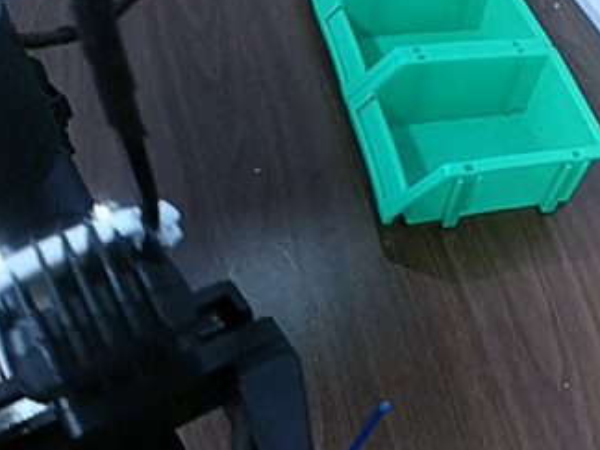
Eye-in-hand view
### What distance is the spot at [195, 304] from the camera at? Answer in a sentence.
It's about 187 mm away.

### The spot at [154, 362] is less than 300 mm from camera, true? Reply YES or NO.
YES

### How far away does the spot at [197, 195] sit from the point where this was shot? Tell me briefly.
Maybe 506 mm.

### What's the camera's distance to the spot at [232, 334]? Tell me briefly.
Looks like 186 mm.

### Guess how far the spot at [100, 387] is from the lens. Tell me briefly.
Somewhere near 167 mm.

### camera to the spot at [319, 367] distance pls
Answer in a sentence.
The depth is 426 mm.

